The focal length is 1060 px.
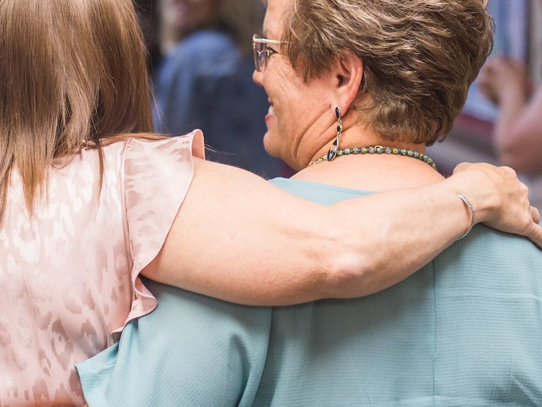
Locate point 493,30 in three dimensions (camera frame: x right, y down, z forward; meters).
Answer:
(0.24, -0.19, 1.15)

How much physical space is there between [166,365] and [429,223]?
28 cm

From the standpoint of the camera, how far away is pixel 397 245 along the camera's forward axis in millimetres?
971

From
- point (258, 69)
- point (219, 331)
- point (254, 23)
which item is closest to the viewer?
point (219, 331)

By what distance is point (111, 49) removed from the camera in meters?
1.10

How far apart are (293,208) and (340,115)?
0.55ft

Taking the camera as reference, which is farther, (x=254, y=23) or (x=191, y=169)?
(x=254, y=23)

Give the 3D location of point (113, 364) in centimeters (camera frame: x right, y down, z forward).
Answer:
(-15, 15, 100)

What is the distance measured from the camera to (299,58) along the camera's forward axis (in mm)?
1106

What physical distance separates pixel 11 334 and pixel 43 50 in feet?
0.94

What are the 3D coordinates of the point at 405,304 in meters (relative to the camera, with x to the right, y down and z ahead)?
(0.13, 0.10, 1.05)

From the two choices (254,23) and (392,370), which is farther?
(254,23)

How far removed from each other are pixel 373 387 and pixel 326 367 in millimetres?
50

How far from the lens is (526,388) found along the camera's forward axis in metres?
1.08

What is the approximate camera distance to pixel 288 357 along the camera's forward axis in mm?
1022

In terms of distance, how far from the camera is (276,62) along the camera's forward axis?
113 centimetres

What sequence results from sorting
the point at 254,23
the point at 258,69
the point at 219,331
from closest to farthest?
the point at 219,331
the point at 258,69
the point at 254,23

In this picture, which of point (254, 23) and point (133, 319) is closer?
point (133, 319)

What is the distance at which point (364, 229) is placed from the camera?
0.96 meters

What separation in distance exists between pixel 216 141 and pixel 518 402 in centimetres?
222

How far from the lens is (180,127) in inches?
126

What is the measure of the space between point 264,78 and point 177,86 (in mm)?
2162

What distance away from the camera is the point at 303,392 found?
3.37 feet
